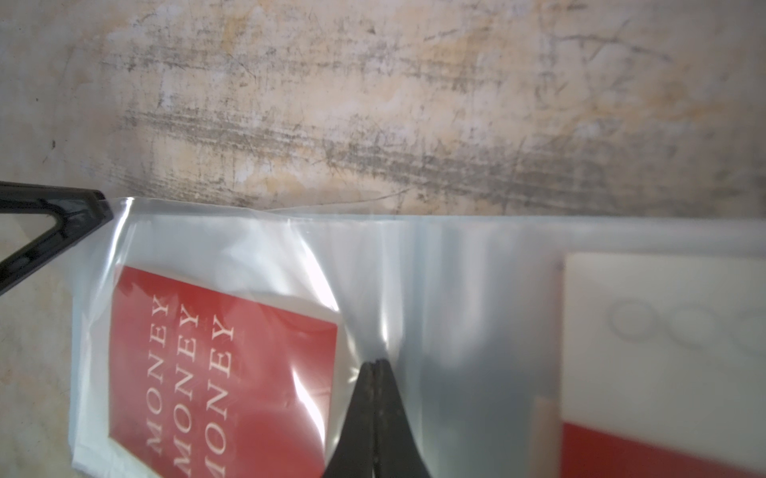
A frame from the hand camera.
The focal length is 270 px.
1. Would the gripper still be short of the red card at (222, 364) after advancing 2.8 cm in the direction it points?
No.
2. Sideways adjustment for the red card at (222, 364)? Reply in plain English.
Maybe 6.2 cm to the left.
